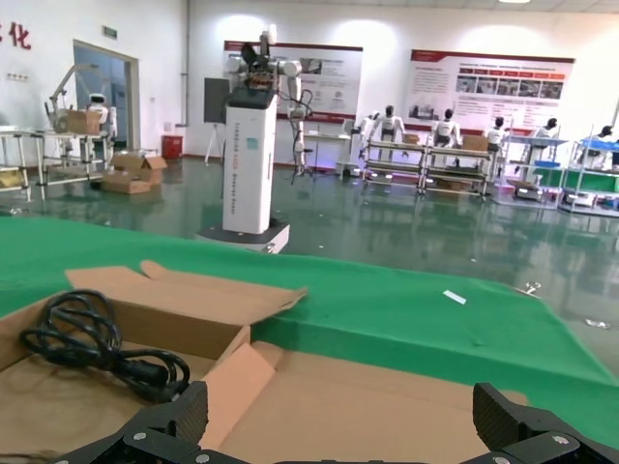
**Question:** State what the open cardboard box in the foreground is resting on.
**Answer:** A green-covered surface

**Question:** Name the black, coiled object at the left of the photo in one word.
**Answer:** Cable

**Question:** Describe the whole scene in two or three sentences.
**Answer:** A green-covered surface in the foreground holds an open cardboard box with a coiled black cable, and black gripper fingers show at the bottom edge. Behind it is a large room with a shiny green floor, where a robot with a tall white body stands. Several more robots, shelving and tables line the back of the room, with red and white posters on the wall.

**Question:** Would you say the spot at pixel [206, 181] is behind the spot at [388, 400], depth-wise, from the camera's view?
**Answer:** Yes.

